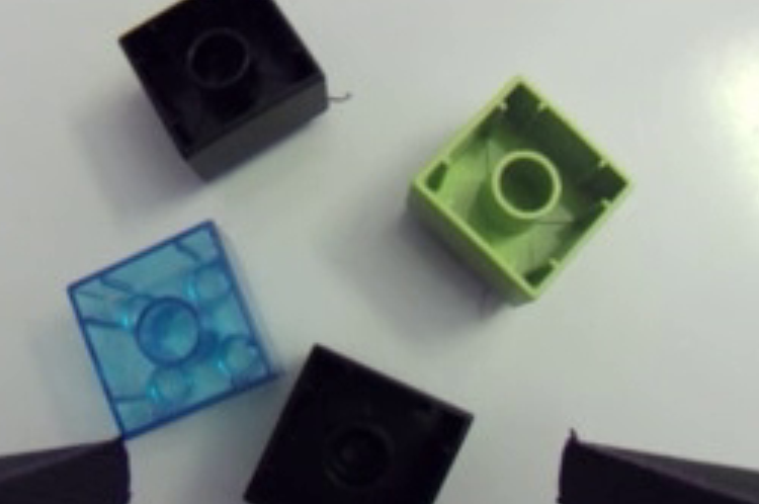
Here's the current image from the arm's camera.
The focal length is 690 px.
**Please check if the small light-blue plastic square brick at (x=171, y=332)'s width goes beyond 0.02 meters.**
yep

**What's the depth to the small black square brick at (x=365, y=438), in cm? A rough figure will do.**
It's about 12 centimeters away.

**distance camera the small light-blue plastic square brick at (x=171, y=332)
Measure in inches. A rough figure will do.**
5 inches from the camera.

